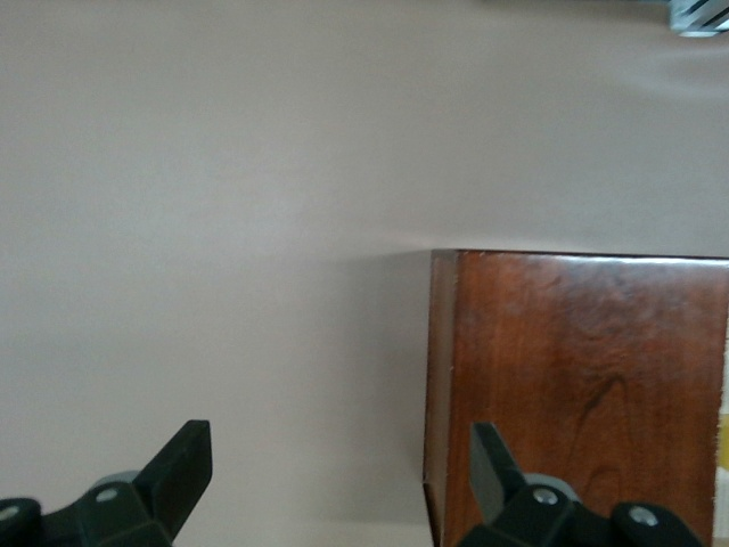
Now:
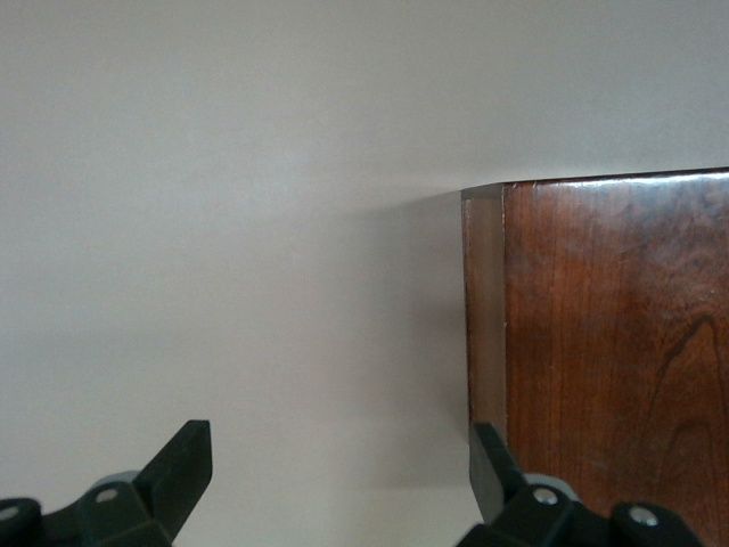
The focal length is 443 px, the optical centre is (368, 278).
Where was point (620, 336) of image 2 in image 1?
[547, 387]
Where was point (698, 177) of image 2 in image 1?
[613, 260]
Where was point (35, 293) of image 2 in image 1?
[35, 304]
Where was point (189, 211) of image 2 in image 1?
[189, 244]
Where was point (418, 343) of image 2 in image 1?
[383, 383]
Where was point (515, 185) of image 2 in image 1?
[467, 252]
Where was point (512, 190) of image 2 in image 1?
[464, 256]
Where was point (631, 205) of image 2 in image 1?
[560, 278]
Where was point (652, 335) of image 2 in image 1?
[573, 388]
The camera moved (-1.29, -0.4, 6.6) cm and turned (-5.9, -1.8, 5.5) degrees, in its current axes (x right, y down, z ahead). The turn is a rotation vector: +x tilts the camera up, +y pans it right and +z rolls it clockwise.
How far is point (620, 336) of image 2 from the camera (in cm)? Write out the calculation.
In image 1: (547, 387)
Lens distortion: small
Corrected for the turn = (547, 387) rotated by (5.9, 1.8, -5.5) degrees = (567, 323)
Disparity in x = 567 - 620 = -53 px
Pixels from centre = 567 - 368 = 199 px
Depth = (focal length × move right - pixels from centre × move ahead) / disparity = (443 × (-1.29) - 199 × 6.6) / (-53) = (-571.47 - 1313.4) / (-53) = -1884.87 / (-53) = 35.6 cm
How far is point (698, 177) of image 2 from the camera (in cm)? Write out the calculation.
In image 1: (613, 260)
Lens distortion: small
Corrected for the turn = (613, 260) rotated by (5.9, 1.8, -5.5) degrees = (630, 188)
Disparity in x = 630 - 698 = -68 px
Pixels from centre = 630 - 368 = 262 px
Depth = (focal length × move right - pixels from centre × move ahead) / disparity = (443 × (-1.29) - 262 × 6.6) / (-68) = (-571.47 - 1729.2) / (-68) = -2300.67 / (-68) = 33.8 cm
